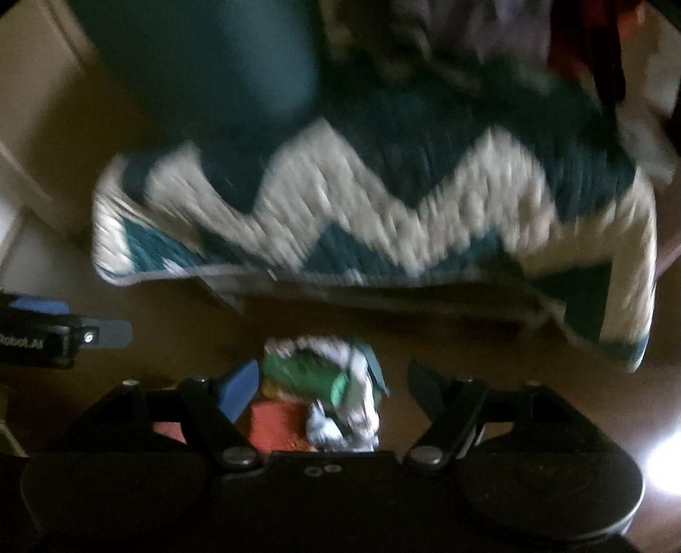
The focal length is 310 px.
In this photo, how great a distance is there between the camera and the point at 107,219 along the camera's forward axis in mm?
329

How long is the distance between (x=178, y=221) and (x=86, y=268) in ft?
2.768

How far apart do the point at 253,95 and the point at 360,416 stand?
1.367 feet

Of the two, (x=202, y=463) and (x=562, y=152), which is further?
(x=562, y=152)

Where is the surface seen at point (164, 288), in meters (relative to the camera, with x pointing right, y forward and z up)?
(-0.421, 0.696, 0.001)

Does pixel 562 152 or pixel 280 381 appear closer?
pixel 562 152

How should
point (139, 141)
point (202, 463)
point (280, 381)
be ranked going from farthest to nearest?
1. point (139, 141)
2. point (280, 381)
3. point (202, 463)

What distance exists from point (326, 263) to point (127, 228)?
0.897 ft

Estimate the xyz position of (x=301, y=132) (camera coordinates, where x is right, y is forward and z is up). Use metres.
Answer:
(-0.029, 0.243, 0.131)

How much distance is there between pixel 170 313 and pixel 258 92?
57.7 cm

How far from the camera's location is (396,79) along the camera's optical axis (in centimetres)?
25.8

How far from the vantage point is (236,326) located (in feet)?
1.992

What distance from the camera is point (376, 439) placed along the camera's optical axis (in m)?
0.438

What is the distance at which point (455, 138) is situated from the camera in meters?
0.209

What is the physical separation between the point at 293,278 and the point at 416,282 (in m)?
0.155

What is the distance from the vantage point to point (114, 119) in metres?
0.596

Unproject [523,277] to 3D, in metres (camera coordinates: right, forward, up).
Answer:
(0.223, 0.330, 0.013)

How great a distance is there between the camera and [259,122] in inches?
10.08

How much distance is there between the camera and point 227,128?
26.1cm

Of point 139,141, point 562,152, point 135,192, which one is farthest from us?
point 139,141

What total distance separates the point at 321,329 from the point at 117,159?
0.436 metres

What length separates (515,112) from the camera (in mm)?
216

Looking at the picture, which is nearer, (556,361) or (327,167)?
(327,167)
